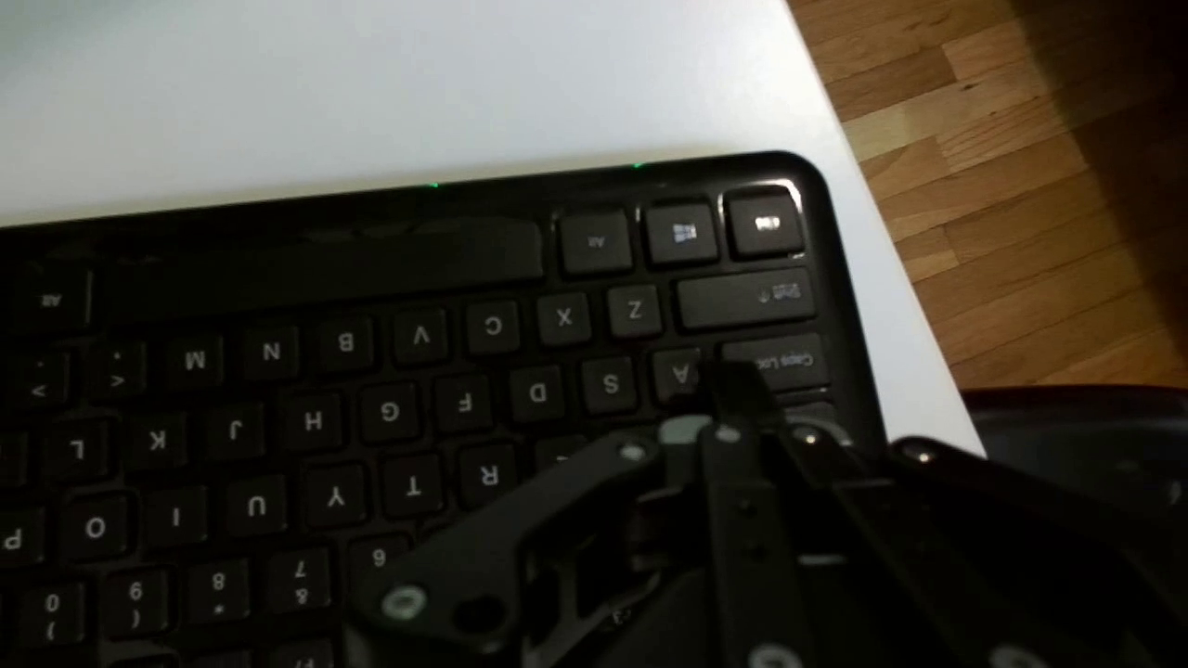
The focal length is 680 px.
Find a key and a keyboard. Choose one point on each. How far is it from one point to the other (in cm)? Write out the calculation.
Key: pixel (299, 569), depth ≈ 16.6 cm
Keyboard: pixel (303, 369), depth ≈ 17.5 cm
Offset in the image plane ≈ 4.8 cm
Depth offset = 17.5 − 16.6 = 0.9 cm
Distance = √(offset in the image plane² + depth offset²) = √(4.8² + 0.9²) = 4.9 cm
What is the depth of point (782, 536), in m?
0.09
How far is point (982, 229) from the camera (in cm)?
99.1
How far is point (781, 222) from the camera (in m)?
0.19
